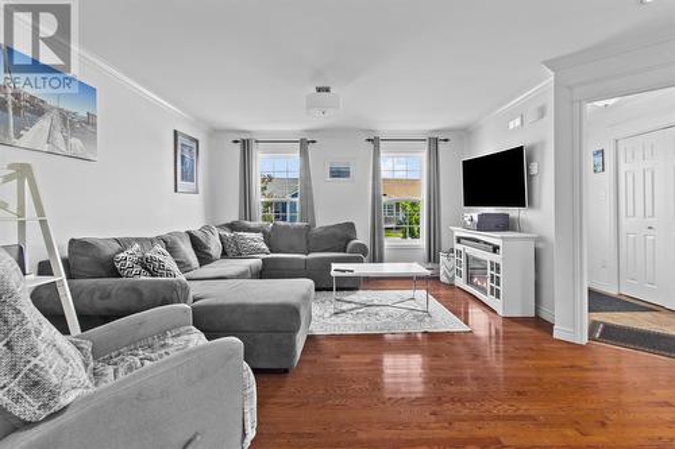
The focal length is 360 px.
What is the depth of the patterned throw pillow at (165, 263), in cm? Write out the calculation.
Opposite edges: (156, 244), (180, 277)
True size: about 35.4 cm
Apparent size = sqrt((180 - 156)^2 + (277 - 244)^2) = 41 px
Depth = focal length * true size / apparent size = 360 * 35.4 / 41 = 310.8 cm
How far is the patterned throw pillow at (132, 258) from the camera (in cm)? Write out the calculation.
Opposite edges: (135, 243), (147, 277)
True size: about 29.3 cm
Apparent size = sqrt((147 - 135)^2 + (277 - 243)^2) = 36 px
Depth = focal length * true size / apparent size = 360 * 29.3 / 36 = 293.0 cm
